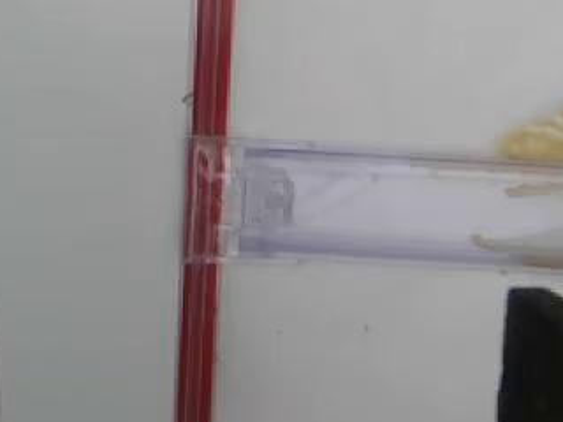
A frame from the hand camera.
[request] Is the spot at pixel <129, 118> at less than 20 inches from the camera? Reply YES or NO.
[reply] YES
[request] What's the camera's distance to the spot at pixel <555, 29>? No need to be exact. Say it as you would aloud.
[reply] ten inches
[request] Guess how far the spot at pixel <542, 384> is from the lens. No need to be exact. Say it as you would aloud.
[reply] four inches
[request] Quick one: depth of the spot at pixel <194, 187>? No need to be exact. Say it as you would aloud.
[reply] ten inches
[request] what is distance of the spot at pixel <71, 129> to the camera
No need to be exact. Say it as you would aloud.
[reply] ten inches
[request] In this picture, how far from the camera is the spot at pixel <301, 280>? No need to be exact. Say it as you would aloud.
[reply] eleven inches
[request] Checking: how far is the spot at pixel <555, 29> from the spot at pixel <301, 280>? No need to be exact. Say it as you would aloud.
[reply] four inches
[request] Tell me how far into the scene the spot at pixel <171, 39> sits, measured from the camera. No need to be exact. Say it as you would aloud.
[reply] ten inches
